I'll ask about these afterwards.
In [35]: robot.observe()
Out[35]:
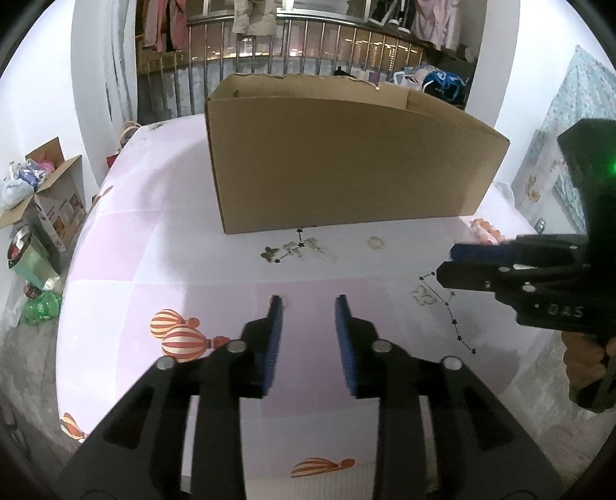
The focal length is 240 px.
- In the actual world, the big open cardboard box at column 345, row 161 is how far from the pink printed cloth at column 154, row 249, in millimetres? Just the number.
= 169
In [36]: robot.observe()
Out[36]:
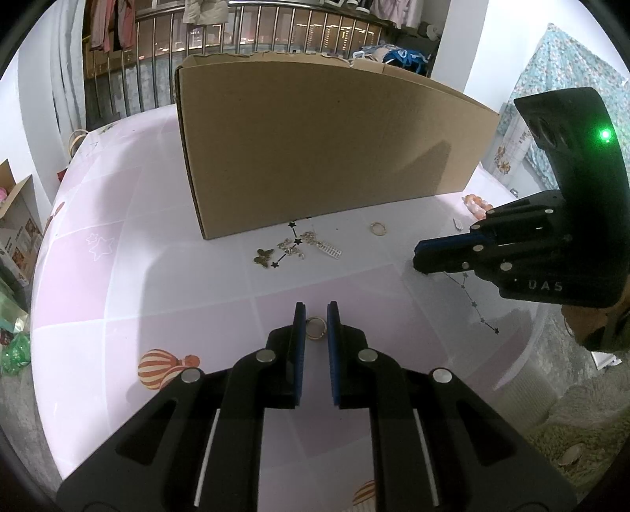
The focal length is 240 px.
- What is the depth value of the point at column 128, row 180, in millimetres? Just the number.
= 187
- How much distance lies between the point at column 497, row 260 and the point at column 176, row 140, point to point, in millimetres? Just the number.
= 350
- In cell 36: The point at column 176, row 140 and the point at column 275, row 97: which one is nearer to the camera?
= point at column 275, row 97
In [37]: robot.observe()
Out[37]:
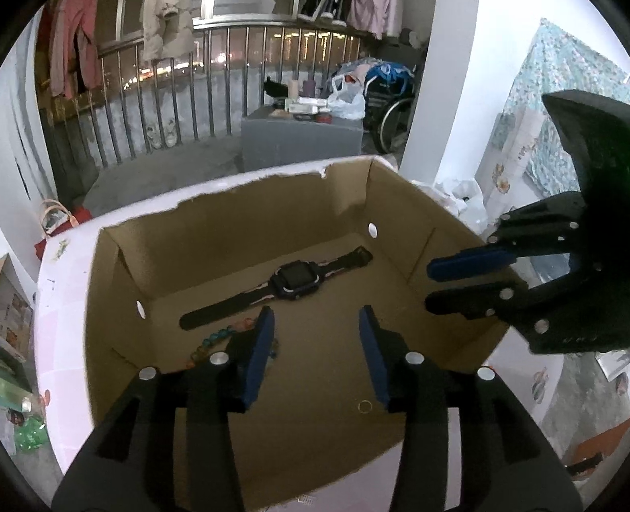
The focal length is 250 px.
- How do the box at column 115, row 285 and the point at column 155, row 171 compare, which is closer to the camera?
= box at column 115, row 285
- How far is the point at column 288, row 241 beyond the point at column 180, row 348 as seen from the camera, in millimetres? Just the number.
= 83
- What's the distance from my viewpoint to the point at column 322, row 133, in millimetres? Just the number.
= 944
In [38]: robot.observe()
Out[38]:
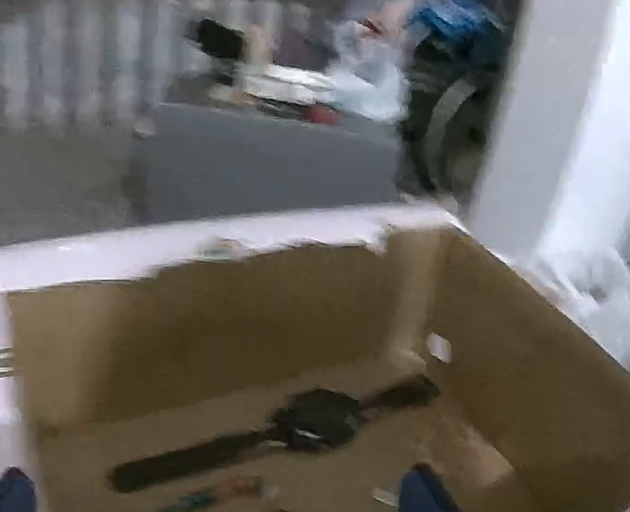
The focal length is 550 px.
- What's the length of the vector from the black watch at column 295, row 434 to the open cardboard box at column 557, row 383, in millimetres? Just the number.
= 163
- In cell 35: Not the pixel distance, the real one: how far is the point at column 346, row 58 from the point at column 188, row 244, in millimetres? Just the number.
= 2295
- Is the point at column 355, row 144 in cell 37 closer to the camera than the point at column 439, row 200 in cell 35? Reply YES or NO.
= NO
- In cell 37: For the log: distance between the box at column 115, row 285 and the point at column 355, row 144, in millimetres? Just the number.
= 1009
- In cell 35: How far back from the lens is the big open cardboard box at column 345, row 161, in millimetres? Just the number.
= 159
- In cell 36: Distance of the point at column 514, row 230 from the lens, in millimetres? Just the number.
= 116
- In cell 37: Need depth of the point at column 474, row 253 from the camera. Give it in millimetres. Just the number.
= 125
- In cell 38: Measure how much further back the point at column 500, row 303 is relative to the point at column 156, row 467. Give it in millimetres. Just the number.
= 63
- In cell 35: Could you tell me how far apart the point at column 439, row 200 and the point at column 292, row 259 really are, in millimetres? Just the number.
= 159
